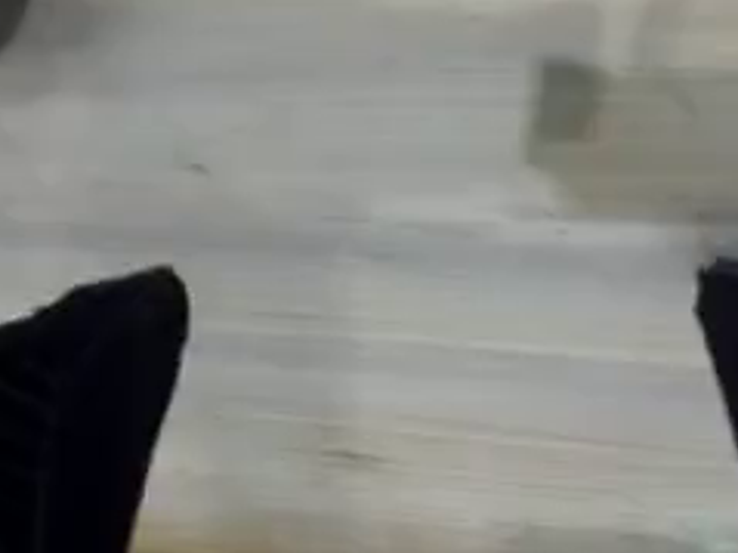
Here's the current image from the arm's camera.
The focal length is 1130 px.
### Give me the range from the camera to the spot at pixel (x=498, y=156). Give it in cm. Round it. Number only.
43

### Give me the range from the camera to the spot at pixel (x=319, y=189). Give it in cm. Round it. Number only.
46

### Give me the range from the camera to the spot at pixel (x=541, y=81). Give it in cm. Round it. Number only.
42

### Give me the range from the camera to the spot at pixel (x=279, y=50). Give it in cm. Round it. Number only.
45

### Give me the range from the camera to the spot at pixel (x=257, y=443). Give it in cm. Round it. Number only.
51

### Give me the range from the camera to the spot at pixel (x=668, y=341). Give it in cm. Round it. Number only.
43

